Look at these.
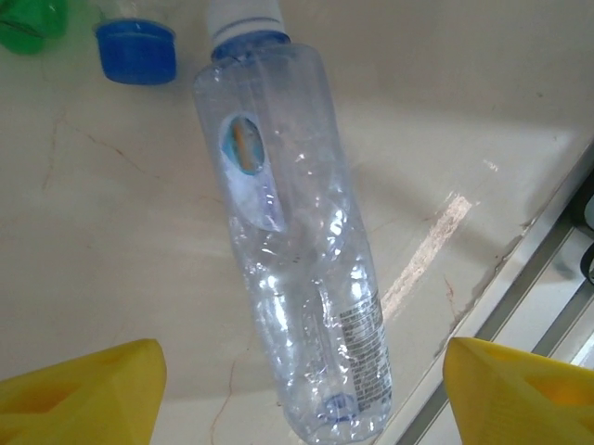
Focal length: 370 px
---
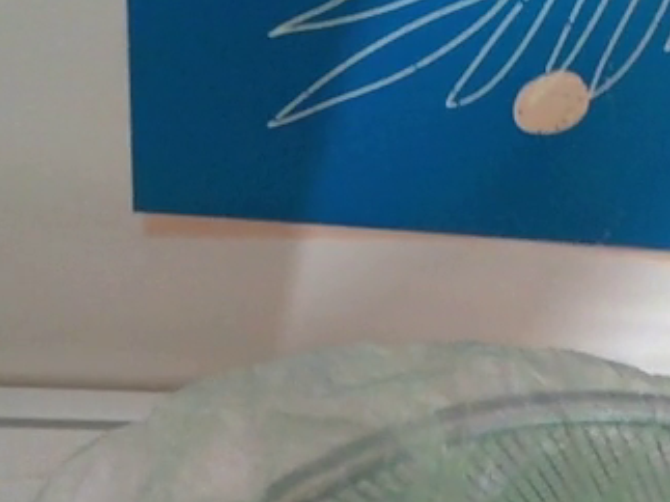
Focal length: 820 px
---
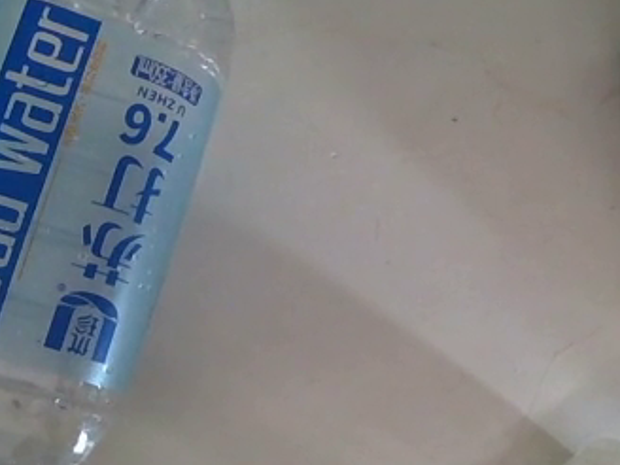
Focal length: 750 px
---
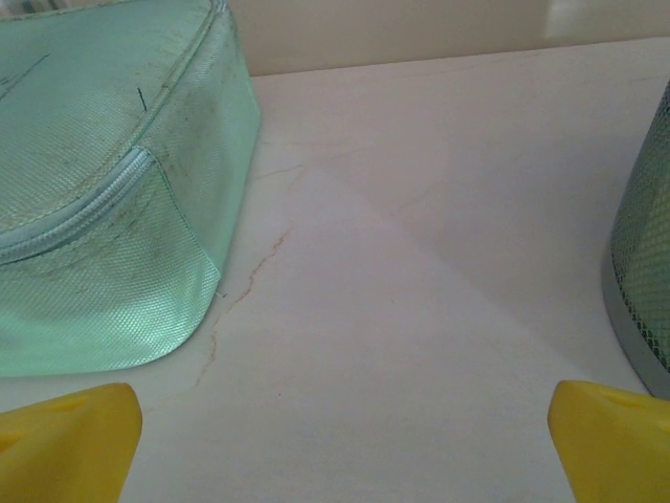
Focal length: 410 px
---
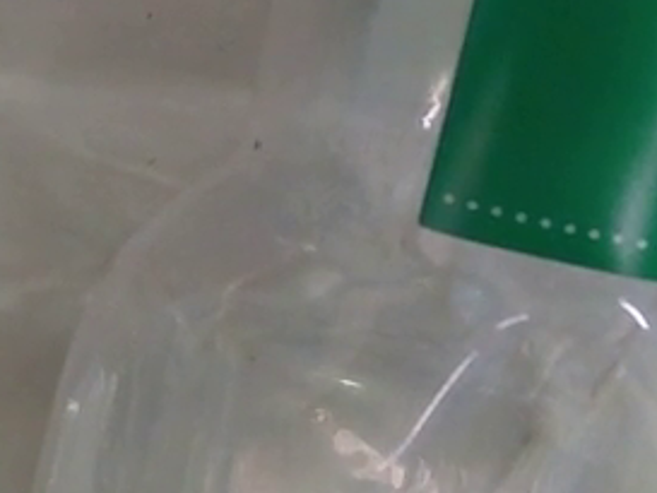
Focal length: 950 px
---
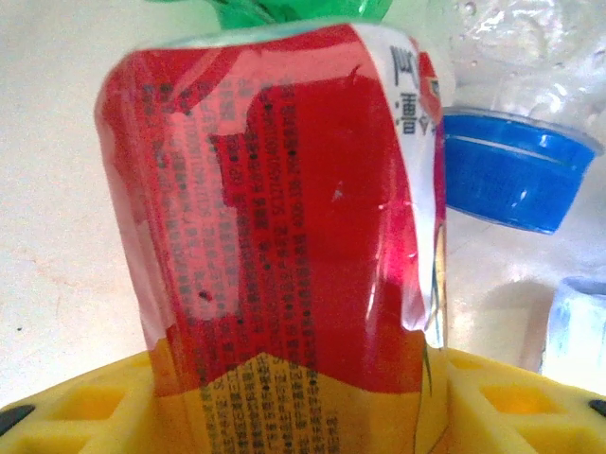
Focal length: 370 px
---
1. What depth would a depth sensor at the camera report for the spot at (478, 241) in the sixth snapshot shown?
around 0.102 m
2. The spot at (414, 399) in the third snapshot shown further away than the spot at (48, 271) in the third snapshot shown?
yes
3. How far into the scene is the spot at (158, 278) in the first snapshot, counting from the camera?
around 0.187 m
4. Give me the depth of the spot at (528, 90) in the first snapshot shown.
around 0.177 m
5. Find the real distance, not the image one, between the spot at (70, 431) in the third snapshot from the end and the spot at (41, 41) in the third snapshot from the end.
around 0.267 m
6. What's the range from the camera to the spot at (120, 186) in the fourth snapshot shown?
around 0.146 m
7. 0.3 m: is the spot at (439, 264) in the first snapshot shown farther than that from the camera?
no
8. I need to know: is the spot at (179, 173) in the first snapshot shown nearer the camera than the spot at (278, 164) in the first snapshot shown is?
no
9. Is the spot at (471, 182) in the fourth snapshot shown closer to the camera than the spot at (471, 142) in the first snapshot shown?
no
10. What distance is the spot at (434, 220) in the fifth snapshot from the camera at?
around 0.083 m
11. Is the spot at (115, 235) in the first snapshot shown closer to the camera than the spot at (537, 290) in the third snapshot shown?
yes
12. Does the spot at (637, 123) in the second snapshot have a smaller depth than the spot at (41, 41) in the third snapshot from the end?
no
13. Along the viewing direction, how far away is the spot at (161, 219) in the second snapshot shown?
around 0.412 m
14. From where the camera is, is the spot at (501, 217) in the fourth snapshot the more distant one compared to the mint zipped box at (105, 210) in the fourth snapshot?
yes
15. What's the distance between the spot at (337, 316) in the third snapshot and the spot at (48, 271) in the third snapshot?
around 0.095 m
